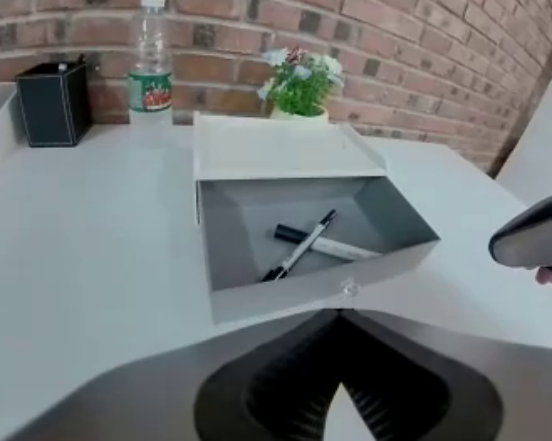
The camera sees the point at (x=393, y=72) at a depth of 51 cm.
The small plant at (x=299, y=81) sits 37 cm from the camera.
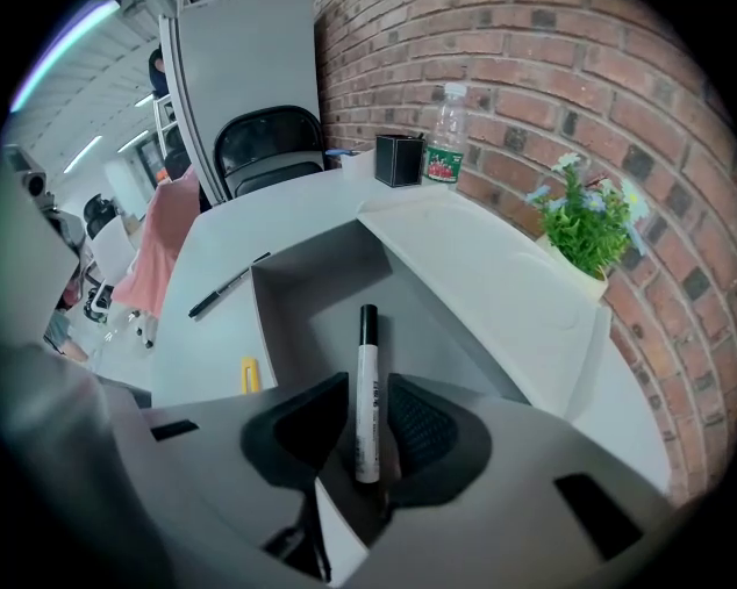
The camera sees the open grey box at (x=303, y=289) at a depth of 19 cm.
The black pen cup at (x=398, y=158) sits 34 cm from the camera.
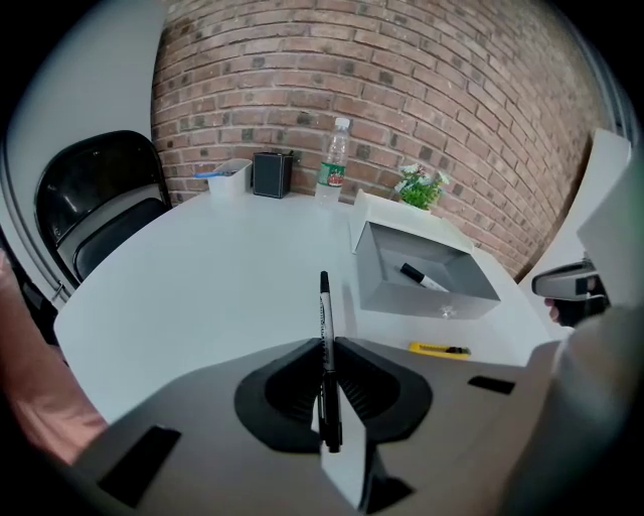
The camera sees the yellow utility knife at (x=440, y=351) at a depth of 14 cm.
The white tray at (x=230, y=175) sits 34 cm from the camera.
